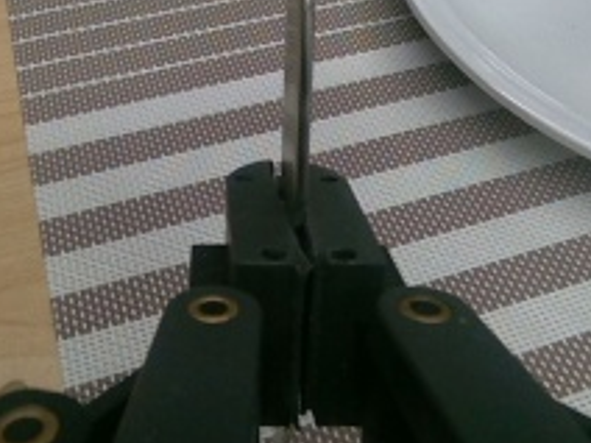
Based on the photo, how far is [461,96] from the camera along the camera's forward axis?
0.190m

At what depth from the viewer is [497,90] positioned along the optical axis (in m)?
0.167

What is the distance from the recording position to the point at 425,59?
197mm

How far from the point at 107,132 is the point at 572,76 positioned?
0.465 feet

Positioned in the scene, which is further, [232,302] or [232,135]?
[232,135]

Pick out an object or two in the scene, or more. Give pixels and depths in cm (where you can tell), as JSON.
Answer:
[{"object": "striped placemat", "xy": [185, 79], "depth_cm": 18.3}, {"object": "thin metal utensil", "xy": [302, 12]}]

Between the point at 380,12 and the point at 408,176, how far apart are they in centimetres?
6.9

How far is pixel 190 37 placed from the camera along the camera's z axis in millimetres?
193

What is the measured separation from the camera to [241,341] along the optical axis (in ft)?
0.222

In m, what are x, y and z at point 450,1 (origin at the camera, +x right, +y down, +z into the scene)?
(0.049, -0.071, 0.198)

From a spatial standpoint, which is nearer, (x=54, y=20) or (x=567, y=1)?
(x=54, y=20)

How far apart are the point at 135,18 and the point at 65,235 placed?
8.5 centimetres

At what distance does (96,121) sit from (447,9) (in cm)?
11.0

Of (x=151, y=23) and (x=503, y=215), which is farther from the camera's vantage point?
(x=151, y=23)

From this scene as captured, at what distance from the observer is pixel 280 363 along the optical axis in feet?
0.270

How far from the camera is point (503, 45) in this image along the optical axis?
0.640ft

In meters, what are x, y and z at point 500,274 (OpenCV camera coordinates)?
(0.050, 0.013, 0.159)

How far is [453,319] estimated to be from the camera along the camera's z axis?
0.074m
